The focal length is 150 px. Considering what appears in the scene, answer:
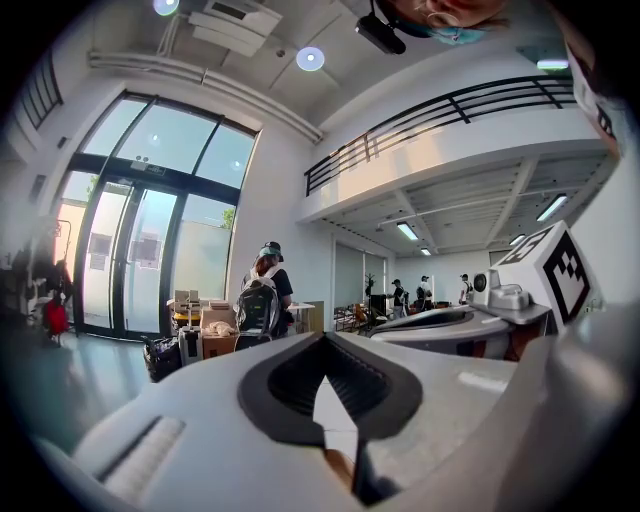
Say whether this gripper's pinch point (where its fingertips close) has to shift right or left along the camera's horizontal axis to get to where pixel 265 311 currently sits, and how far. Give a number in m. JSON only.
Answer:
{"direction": "left", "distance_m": 0.405}

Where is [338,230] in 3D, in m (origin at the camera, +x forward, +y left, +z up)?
(3.722, -0.407, 0.699)

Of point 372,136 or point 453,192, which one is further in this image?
point 372,136

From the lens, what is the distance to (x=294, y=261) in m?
2.817

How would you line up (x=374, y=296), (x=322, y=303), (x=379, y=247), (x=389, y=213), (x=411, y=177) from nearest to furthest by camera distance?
1. (x=411, y=177)
2. (x=389, y=213)
3. (x=322, y=303)
4. (x=374, y=296)
5. (x=379, y=247)

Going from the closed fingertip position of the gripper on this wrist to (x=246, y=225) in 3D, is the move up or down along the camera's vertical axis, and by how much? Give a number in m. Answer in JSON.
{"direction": "up", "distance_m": 0.589}

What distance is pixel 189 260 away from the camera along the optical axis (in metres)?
1.842

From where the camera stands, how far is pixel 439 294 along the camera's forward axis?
4446mm

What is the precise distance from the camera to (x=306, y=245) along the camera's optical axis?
3.039m

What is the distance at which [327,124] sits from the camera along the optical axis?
281.2 centimetres

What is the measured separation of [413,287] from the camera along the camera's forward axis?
16.796ft

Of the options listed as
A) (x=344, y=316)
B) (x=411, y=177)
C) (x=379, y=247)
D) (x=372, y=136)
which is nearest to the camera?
(x=411, y=177)

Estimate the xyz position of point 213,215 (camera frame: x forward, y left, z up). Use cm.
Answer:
(212.9, 179.7, 71.0)

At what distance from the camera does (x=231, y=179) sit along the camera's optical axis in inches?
91.14

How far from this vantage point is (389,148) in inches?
73.01

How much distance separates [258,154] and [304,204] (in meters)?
1.379

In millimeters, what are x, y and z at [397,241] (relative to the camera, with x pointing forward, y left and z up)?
(4475, -2383, 535)

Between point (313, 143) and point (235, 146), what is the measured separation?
1.897 meters

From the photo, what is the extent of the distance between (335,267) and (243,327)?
2.915 m

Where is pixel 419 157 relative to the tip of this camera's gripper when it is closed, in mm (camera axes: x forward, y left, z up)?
(1193, -1058, 1163)

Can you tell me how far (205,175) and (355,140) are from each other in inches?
104.49

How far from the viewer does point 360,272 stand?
14.535ft

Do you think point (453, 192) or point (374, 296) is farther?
point (374, 296)

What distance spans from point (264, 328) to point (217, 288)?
170.6cm

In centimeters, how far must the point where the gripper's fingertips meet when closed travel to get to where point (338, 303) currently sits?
373.1

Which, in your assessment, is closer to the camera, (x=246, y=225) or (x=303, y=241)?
(x=246, y=225)

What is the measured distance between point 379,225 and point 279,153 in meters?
2.574
